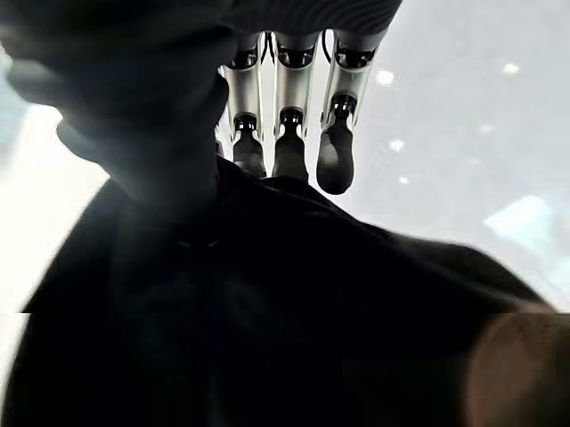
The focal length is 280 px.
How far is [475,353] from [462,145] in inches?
18.16

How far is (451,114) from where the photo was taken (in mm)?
458

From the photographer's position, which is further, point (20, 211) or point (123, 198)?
point (20, 211)

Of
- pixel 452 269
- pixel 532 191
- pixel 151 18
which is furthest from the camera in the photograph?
pixel 532 191

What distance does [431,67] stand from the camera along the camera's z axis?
0.472 m

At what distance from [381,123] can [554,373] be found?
0.480 m

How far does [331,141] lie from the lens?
0.150m

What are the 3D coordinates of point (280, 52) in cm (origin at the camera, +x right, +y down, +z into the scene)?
(0.5, -9.0, 14.6)

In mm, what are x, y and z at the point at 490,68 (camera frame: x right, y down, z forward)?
(351, -253, 446)

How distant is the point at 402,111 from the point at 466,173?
5.81 inches

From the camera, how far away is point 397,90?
0.490 metres

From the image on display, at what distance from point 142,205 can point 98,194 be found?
0.165ft

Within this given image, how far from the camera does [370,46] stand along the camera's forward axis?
11.8 cm

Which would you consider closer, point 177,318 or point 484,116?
point 177,318

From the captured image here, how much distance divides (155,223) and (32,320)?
52mm

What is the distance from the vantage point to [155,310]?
8.4 centimetres

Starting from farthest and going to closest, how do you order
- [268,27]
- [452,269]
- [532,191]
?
[532,191]
[452,269]
[268,27]

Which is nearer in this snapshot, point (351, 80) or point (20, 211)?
point (351, 80)

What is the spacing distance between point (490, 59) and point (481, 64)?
1.6 cm

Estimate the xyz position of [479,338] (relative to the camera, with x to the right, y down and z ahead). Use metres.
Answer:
(0.076, 0.041, 0.101)

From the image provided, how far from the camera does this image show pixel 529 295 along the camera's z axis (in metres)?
0.125

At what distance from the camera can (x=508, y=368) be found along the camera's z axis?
9.3 cm

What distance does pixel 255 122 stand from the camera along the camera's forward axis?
15.3cm
